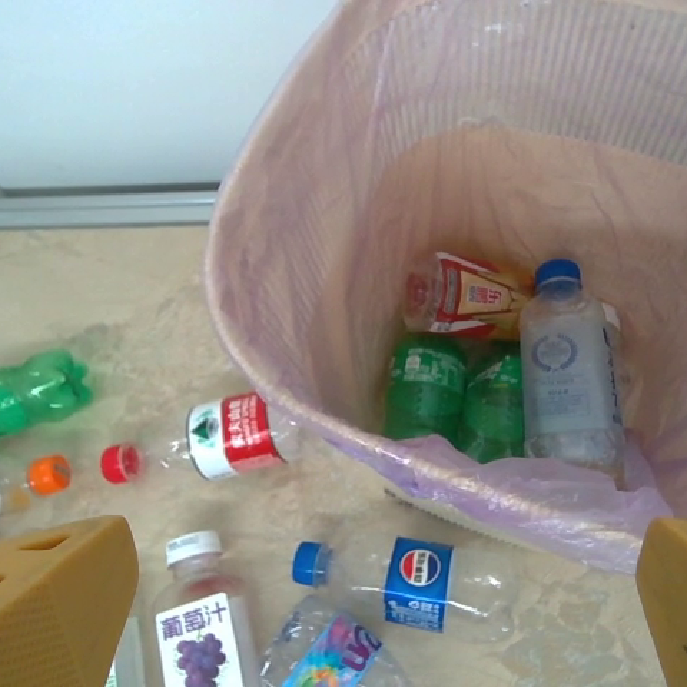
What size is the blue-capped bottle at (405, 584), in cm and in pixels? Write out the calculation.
Actual size ~ 15.7 cm
Edge pixels: (294, 568), (515, 600)
Size in pixels = sqrt((515 - 294)**2 + (600 - 568)**2) = 223 px
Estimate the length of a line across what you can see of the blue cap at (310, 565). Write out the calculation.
Actual size ~ 2.8 cm
Edge pixels: (307, 584), (314, 543)
Size in pixels = sqrt((314 - 307)**2 + (584 - 543)**2) = 42 px
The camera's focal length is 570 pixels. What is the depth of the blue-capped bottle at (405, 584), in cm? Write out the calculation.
Depth = focal length * actual size / size in pixels = 570 * 15.7 / 223 = 40.1 cm
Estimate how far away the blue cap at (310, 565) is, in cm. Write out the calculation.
Depth = focal length * actual size / size in pixels = 570 * 2.8 / 42 = 38.0 cm
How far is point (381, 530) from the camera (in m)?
0.444
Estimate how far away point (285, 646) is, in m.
0.377
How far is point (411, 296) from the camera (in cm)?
43.4
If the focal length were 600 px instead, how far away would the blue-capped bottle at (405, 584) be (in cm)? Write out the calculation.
Depth = focal length * actual size / size in pixels = 600 * 15.7 / 223 = 42.2 cm
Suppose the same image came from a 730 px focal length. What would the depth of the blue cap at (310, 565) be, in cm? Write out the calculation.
Depth = focal length * actual size / size in pixels = 730 * 2.8 / 42 = 48.7 cm
